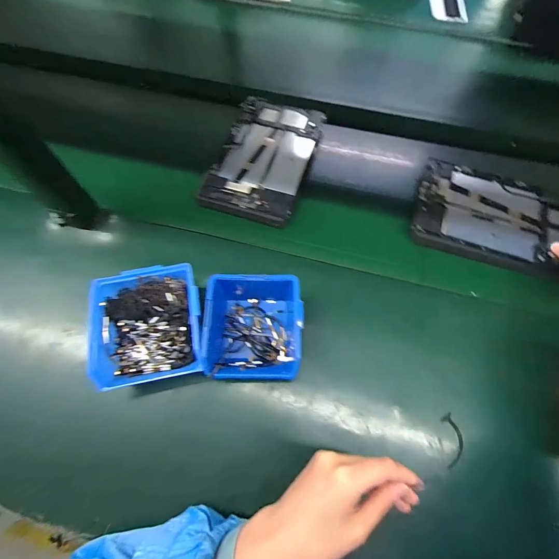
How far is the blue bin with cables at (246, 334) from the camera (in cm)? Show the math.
Edge pixels: (252, 275), (252, 380)
Real size ≈ 13.8 cm
Size in the image = 380 - 275 = 105 px
Focal length ≈ 310 px
Distance from the camera = focal length · real size / size in the image = 310 · 13.8 / 105 = 40.7 cm
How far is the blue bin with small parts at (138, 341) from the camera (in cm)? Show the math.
Edge pixels: (144, 268), (144, 383)
Real size ≈ 14.8 cm
Size in the image = 383 - 268 = 115 px
Distance from the camera = focal length · real size / size in the image = 310 · 14.8 / 115 = 39.9 cm
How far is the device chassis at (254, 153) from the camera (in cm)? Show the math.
Edge pixels: (284, 105), (240, 217)
Real size ≈ 21.4 cm
Size in the image = √((284 - 240)² + (217 - 105)²) = 120 px
Distance from the camera = focal length · real size / size in the image = 310 · 21.4 / 120 = 55.3 cm
